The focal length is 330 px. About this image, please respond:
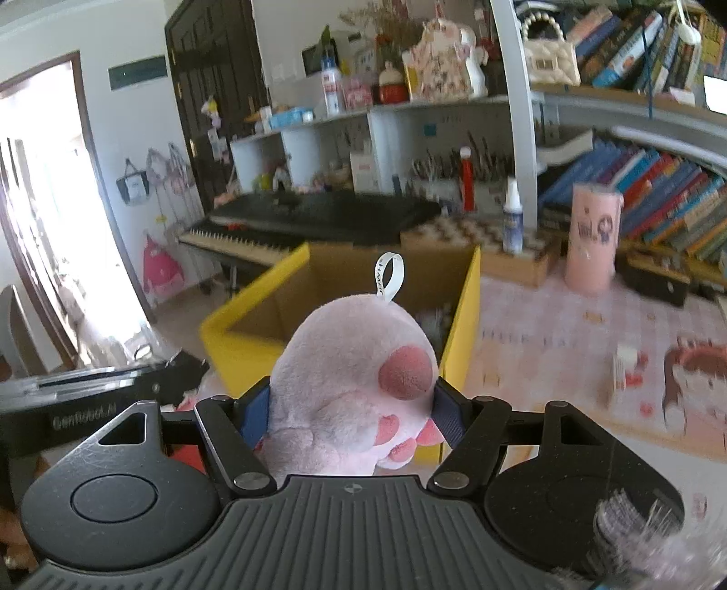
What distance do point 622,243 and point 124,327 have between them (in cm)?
294.5

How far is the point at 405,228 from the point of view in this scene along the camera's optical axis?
0.676 meters

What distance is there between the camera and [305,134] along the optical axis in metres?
1.087

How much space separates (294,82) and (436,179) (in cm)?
81.5

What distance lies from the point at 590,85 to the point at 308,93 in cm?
105.8

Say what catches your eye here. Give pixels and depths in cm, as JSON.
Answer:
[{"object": "plush paw", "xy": [359, 395], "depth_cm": 10.8}, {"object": "pink cup", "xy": [591, 240], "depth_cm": 40.1}]

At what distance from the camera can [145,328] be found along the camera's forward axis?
7.242ft

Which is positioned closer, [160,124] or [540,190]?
[540,190]

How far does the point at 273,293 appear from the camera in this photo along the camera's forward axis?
406 mm

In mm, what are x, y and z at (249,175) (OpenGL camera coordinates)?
(-444, 550, -1365)

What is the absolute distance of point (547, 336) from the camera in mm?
381

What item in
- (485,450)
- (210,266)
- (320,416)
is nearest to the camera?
(485,450)

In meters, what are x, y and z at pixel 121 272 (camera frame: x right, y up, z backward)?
(-1.789, 0.224, -2.199)

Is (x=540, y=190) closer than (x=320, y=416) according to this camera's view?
No

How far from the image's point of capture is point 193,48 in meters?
1.539

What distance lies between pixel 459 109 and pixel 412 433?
3.184 feet

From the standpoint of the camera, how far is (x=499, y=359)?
0.368 metres

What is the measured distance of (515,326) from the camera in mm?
412
